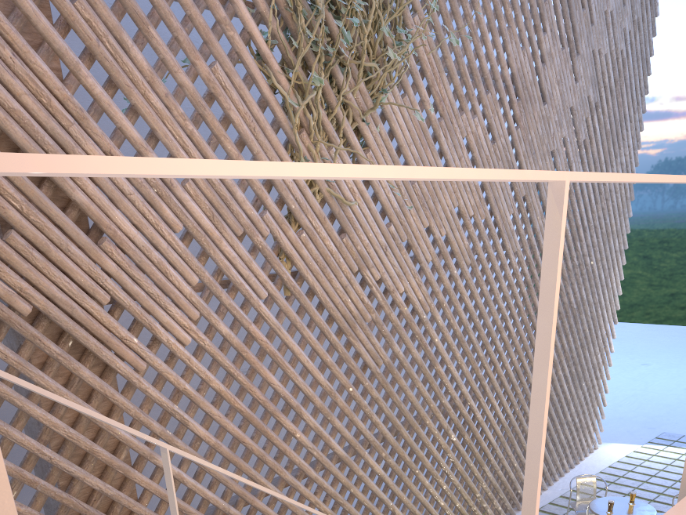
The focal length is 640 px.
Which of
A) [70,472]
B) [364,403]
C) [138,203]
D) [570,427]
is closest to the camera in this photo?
[70,472]

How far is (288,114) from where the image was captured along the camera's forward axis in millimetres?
2439

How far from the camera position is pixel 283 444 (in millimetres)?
2315

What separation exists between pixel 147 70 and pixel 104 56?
125 millimetres

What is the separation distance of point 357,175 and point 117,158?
0.17m

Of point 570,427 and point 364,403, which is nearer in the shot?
point 364,403

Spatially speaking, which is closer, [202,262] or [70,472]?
[70,472]

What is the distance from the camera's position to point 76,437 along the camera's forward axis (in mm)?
1668

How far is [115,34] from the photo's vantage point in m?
1.90

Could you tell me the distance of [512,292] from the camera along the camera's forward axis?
3.87 meters

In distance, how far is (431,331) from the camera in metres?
3.15

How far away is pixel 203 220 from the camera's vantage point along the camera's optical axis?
2.08 m

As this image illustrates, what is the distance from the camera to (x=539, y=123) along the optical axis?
394 centimetres

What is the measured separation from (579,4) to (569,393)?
2.38 metres

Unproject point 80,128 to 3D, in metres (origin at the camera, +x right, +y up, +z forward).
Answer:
(-0.64, 0.29, 1.78)

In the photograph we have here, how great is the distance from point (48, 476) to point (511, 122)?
2846 millimetres

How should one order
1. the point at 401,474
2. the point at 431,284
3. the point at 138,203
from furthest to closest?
the point at 431,284
the point at 401,474
the point at 138,203

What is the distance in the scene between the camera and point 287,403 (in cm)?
236

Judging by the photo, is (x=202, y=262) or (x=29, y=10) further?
(x=202, y=262)

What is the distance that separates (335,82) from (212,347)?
106cm

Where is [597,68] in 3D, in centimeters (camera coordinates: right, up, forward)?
(150, 102, 457)

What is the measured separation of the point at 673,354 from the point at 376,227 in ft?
26.4

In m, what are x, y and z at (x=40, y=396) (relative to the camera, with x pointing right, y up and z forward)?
(-0.80, -0.34, 1.67)
